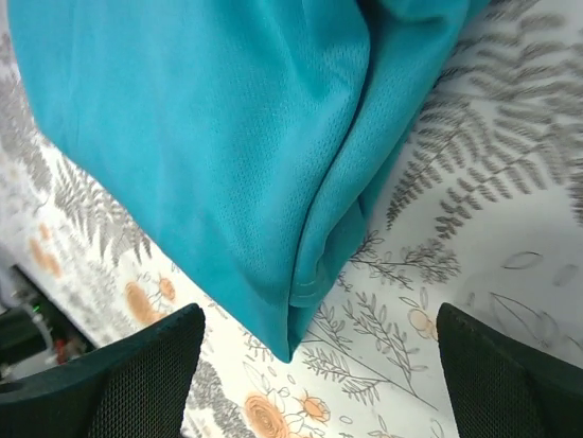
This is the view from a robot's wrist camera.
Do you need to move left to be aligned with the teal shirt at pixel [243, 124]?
Yes.

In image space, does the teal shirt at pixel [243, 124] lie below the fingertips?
No.

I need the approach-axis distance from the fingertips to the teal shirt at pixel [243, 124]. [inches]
1.8

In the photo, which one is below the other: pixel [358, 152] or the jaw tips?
The jaw tips.

